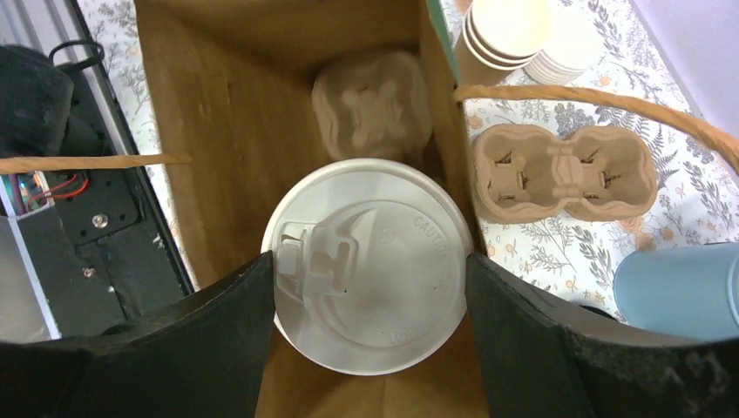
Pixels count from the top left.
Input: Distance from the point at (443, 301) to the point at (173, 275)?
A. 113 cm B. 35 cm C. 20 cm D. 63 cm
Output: B. 35 cm
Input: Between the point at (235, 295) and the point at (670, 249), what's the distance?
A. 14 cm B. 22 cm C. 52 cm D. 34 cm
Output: C. 52 cm
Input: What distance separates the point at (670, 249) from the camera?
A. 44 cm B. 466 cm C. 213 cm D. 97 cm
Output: A. 44 cm
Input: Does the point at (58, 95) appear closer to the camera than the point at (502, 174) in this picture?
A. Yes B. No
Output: A. Yes
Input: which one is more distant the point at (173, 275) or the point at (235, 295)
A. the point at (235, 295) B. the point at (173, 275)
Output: B. the point at (173, 275)
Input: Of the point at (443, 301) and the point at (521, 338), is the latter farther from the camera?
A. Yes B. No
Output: B. No
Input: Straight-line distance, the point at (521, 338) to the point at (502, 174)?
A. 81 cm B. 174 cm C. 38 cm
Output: C. 38 cm
